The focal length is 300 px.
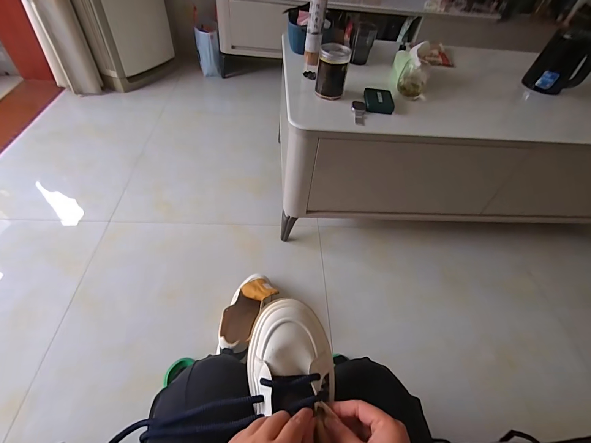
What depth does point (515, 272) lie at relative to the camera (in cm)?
120.7

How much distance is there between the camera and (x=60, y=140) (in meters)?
1.684

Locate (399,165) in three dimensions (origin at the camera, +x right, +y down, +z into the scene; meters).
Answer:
(0.430, -0.234, 1.245)

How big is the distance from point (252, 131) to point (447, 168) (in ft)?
3.377

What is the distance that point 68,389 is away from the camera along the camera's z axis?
0.789 m

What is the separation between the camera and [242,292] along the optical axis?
2.958ft

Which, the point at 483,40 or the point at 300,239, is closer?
the point at 300,239

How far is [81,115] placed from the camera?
67.94 inches

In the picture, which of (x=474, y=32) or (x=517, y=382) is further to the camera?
(x=474, y=32)

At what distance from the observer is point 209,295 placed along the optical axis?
101.2 cm

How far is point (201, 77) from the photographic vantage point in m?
2.015

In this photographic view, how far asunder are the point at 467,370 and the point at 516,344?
18.9 cm

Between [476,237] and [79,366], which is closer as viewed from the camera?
[79,366]

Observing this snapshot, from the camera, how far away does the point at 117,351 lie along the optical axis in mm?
872

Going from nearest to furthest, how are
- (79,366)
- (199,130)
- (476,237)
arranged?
(79,366) → (476,237) → (199,130)

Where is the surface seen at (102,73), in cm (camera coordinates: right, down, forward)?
(-108.4, -83.4, 169.1)

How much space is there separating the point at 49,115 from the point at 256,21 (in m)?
1.260

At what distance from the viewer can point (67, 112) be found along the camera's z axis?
166.9 centimetres

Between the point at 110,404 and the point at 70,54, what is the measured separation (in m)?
1.671

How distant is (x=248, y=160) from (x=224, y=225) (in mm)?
588

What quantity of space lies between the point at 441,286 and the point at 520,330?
277 millimetres

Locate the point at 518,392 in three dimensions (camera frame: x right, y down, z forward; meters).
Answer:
(0.735, 0.566, 0.992)

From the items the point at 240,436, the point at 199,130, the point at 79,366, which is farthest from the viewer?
the point at 199,130
